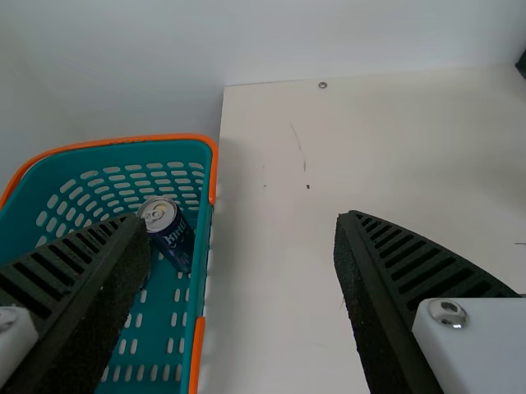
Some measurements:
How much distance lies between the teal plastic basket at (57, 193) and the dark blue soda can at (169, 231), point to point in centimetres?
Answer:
Around 18.8cm.
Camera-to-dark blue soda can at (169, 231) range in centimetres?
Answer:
Around 41.8cm.
